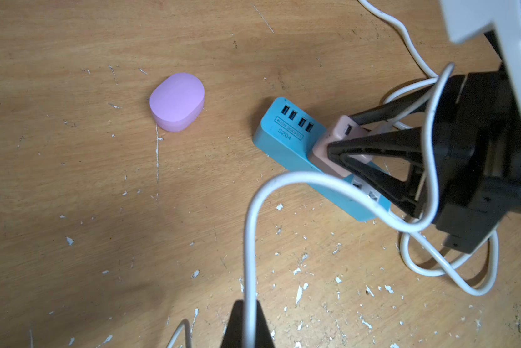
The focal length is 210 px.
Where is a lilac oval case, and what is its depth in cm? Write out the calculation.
Pixel: (177, 97)
Opposite edges: (155, 120), (201, 82)
Apparent span = sqrt((201 - 155)^2 + (120 - 82)^2) = 60 px
Actual span ≈ 5.9 cm
Depth = focal length * actual span / apparent span = 210 * 5.9 / 60 = 20.6 cm
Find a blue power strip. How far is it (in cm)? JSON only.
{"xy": [288, 132], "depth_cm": 21.4}
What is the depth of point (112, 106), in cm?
21.5
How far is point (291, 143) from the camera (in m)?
0.21
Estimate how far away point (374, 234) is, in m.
0.24
